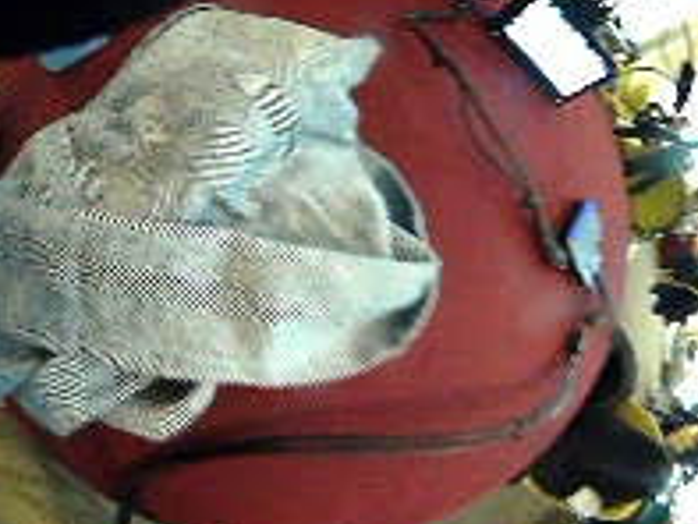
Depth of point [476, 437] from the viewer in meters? 0.172 metres
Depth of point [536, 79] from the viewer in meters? 0.249 metres
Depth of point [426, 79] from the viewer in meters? 0.195 metres
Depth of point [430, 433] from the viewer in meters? 0.160 metres
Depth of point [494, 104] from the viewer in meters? 0.214 metres
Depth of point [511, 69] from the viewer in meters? 0.235 metres
